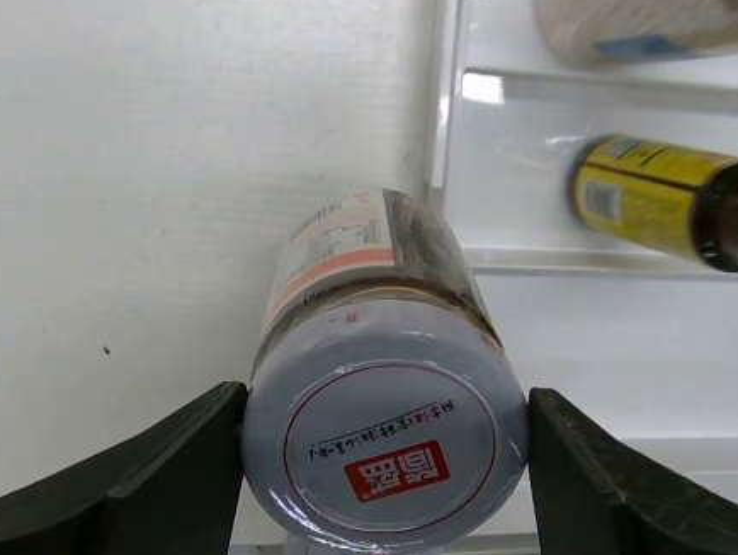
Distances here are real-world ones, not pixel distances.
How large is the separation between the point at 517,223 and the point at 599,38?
0.309ft

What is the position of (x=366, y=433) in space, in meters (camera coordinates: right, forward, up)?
(0.000, 0.133, -0.031)

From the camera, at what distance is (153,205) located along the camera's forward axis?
305 mm

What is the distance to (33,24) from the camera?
0.28 metres

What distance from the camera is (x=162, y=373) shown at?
12.73 inches

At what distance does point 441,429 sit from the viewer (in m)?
0.13

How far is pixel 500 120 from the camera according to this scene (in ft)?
0.99

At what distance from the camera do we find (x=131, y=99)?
0.29 meters

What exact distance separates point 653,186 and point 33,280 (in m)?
0.27

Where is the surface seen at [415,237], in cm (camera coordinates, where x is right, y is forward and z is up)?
(1.3, 17.7, 1.0)

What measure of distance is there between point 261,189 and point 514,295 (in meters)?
0.13

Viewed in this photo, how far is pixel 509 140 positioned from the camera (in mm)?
304

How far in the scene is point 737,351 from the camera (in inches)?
13.42

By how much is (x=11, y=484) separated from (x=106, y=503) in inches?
11.63

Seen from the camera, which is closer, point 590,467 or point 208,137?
point 590,467

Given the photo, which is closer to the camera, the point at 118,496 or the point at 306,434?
the point at 118,496

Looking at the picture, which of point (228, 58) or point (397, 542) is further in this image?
point (228, 58)

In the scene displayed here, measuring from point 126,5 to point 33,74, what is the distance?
0.05 metres

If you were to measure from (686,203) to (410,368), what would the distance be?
0.453 feet

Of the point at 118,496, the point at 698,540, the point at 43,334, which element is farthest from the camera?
the point at 43,334

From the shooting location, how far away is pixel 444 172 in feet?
0.89

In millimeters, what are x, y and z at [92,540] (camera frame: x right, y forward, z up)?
(-33, 78, -31)

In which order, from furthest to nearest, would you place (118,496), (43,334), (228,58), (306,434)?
(43,334) > (228,58) > (306,434) > (118,496)
